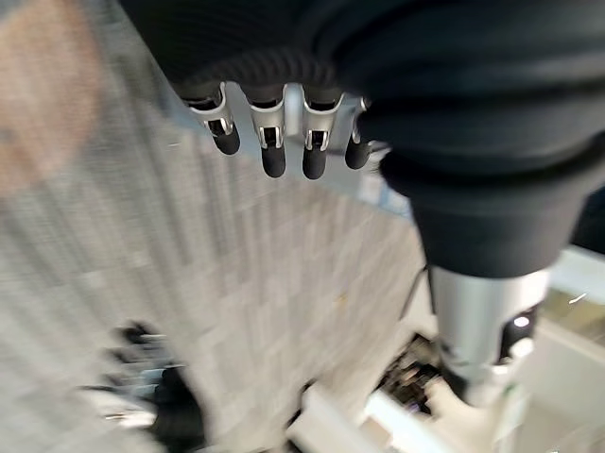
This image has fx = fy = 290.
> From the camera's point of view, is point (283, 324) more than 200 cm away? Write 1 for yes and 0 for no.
0
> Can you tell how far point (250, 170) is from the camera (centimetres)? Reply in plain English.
The depth is 93.0 cm.
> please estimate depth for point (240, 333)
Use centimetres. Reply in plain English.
I'd say 126.8 cm.
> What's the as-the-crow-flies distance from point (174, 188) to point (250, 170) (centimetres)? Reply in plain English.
Roughly 25.0 cm in a straight line.
